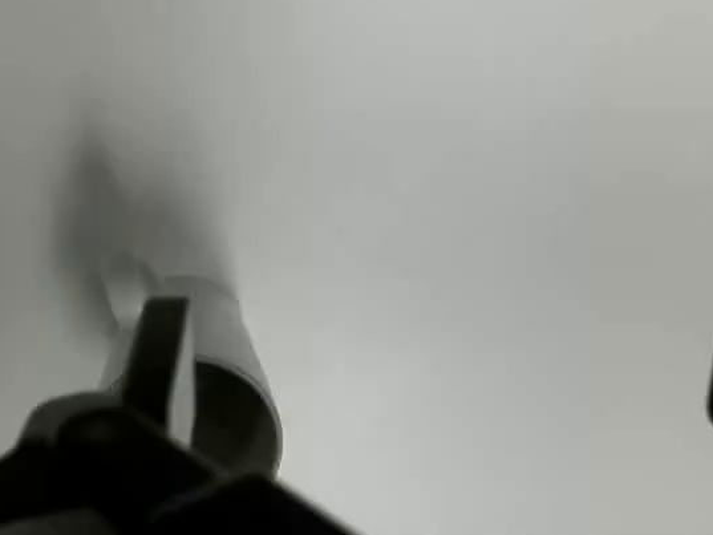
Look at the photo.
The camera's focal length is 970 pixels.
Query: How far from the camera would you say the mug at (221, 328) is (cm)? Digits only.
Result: 46.1
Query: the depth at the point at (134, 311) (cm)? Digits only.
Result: 51.7
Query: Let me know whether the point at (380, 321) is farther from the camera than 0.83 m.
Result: No
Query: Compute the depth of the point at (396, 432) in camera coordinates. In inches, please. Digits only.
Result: 22.5
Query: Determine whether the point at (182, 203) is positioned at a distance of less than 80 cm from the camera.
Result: Yes
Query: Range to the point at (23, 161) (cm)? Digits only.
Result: 47.9
